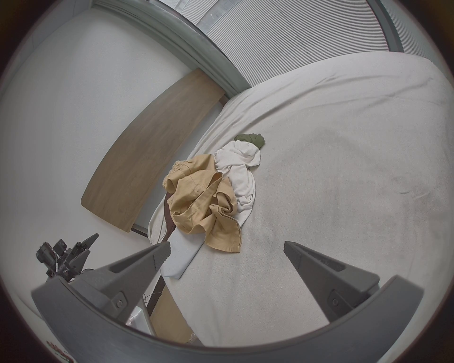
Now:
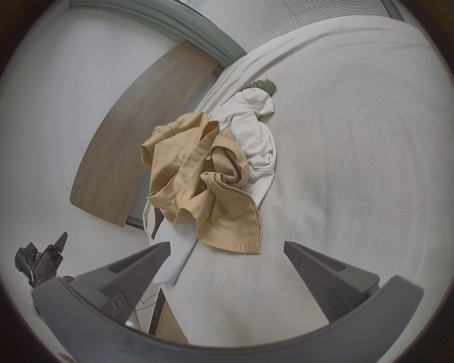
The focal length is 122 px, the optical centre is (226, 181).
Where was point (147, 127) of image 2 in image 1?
[159, 147]
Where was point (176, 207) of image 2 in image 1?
[192, 223]
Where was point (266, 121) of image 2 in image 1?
[253, 171]
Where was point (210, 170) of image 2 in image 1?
[215, 203]
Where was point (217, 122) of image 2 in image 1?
[221, 173]
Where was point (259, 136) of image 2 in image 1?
[246, 184]
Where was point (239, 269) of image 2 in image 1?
[228, 261]
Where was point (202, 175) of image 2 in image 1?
[210, 206]
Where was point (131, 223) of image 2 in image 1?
[136, 230]
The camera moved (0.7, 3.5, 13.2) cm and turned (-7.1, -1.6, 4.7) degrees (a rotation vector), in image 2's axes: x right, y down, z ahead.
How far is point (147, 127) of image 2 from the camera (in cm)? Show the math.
Match in image 1: (159, 147)
Lens distortion: too large to triangulate
Estimated depth ~ 62.5 cm
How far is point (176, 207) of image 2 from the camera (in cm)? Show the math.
Match in image 1: (192, 223)
Lens distortion: small
Without the rotation = (192, 223) rotated by (7.1, 1.6, -4.7) degrees = (200, 209)
Shift in x = 200 - 176 = 24 px
Pixels from centre = 200 - 226 = -26 px
Depth = (focal length * move right - pixels from centre * move ahead) / shift = (122 * 0.7 - (-26) * 13.2) / 24 = (85.4 - (-343.2)) / 24 = 428.6 / 24 = 17.9 cm
